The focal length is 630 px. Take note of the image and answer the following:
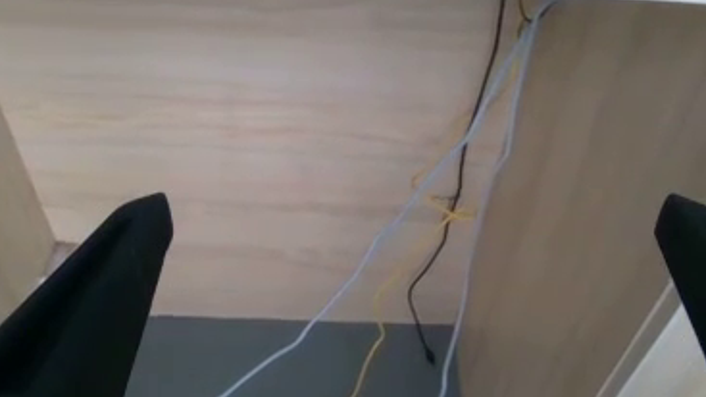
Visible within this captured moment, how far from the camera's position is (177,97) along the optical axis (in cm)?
80.6

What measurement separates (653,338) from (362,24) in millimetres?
465

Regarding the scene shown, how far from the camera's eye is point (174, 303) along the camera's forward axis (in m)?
1.108

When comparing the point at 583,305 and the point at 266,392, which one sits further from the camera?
the point at 266,392

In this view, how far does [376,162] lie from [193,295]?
43.4 centimetres

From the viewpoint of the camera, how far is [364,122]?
2.741 feet

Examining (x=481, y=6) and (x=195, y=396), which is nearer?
(x=481, y=6)

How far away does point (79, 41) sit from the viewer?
29.49 inches

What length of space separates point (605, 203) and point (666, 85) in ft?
0.402

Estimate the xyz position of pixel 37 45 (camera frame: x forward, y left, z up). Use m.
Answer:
(0.752, 0.367, 0.176)

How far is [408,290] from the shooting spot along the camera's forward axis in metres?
1.079

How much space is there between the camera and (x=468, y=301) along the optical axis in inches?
40.57

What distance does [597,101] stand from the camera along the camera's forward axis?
573 mm

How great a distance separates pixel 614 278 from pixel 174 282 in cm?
77.1

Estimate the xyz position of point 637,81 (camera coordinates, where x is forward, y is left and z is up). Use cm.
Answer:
(50.0, -22.8, 9.2)

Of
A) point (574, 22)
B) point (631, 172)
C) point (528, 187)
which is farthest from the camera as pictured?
point (528, 187)

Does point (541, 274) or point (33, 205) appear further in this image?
point (33, 205)

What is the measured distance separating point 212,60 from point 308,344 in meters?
0.552

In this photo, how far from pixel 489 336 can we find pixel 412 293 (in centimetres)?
21.1

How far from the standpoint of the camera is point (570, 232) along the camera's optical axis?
619 millimetres

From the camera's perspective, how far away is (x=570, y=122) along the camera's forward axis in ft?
2.073

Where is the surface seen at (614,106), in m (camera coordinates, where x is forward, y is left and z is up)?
(0.538, -0.226, 0.077)

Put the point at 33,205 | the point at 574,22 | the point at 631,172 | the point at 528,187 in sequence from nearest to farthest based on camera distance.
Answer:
the point at 631,172
the point at 574,22
the point at 528,187
the point at 33,205
